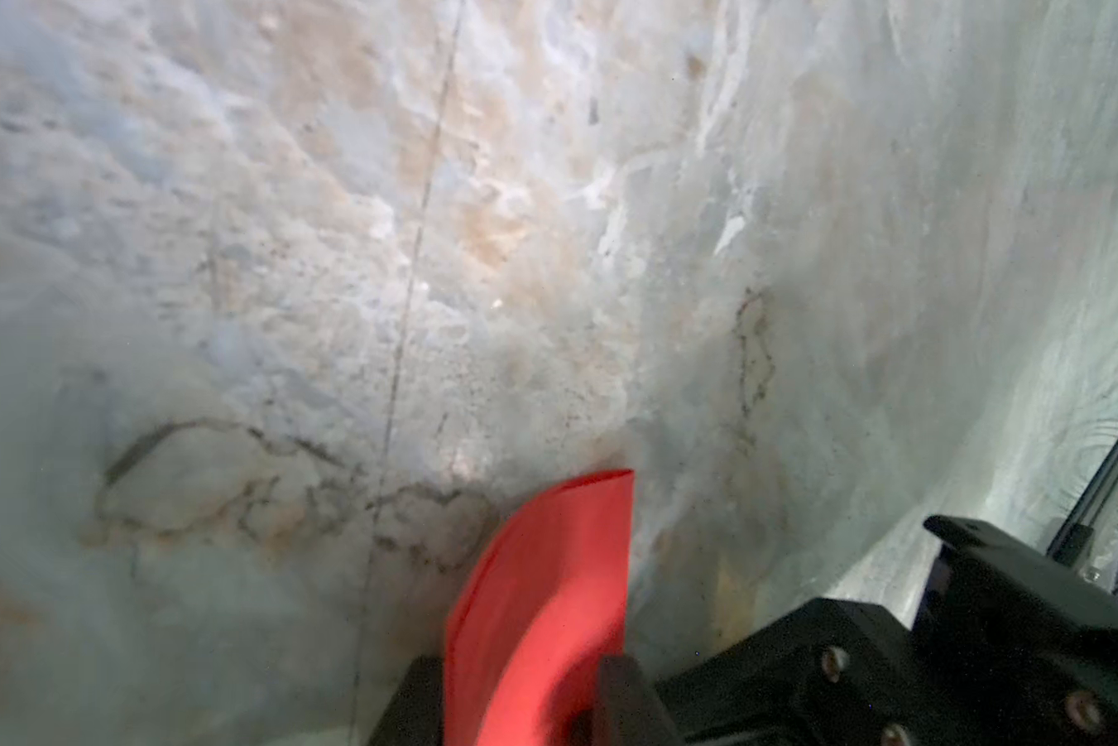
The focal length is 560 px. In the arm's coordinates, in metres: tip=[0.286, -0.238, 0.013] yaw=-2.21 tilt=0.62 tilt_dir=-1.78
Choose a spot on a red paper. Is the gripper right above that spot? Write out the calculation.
Red paper: pixel (539, 613)
Spot straight below the gripper: (515, 677)
Error right in the picture ≈ 0.006 m
Error up in the picture ≈ 0.009 m
Picture right, in the arm's axes = (cos(yaw), sin(yaw)) = (cos(-2.21), sin(-2.21)) = (-0.597, -0.803)
Picture up, in the arm's axes = (-sin(yaw), cos(yaw)) = (0.803, -0.597)
Move = error right × picture right + error up × picture up = 0.006 × (-0.597, -0.803) + 0.009 × (0.803, -0.597) = (0.004, -0.010) m
Target = tip + move = (0.286, -0.238) + (0.004, -0.010) = (0.290, -0.248) m
Distance to move = √(0.004² + (-0.010)²) = 0.011 m
Lined up (within 0.02 m)? 0.011 < 0.02, so yes
